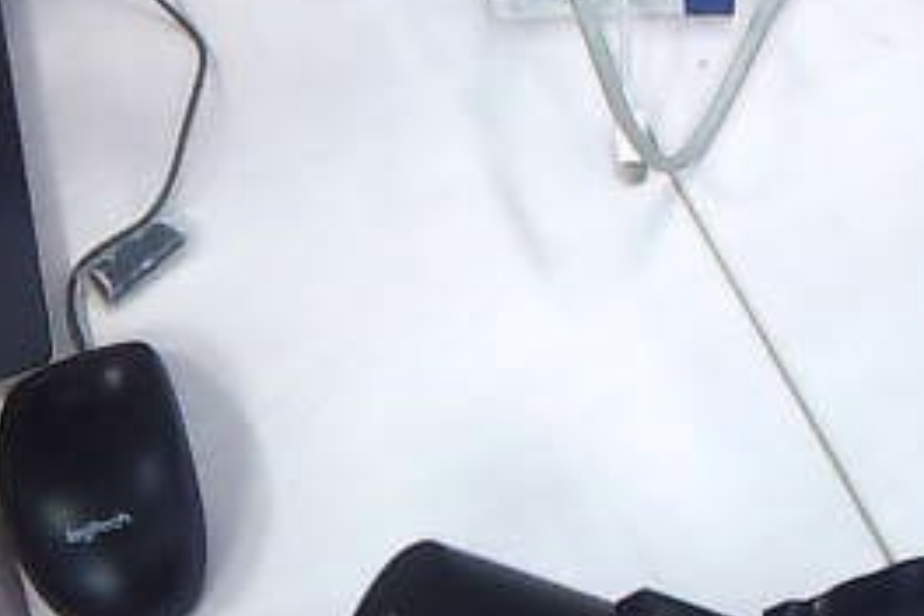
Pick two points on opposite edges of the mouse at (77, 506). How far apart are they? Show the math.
Real size ≈ 6.2 cm
Edge pixels: (4, 525), (197, 477)
Size in pixels = √((197 - 4)² + (525 - 477)²) = 199 px
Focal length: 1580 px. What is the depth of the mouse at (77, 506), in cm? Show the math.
Depth = focal length · real size / size in pixels = 1580 · 6.2 / 199 = 49.2 cm
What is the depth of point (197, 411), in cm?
56.8
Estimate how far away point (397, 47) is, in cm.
64.3
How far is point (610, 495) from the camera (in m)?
0.543
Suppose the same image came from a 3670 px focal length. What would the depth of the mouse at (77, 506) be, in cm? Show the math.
Depth = focal length · real size / size in pixels = 3670 · 6.2 / 199 = 114.3 cm
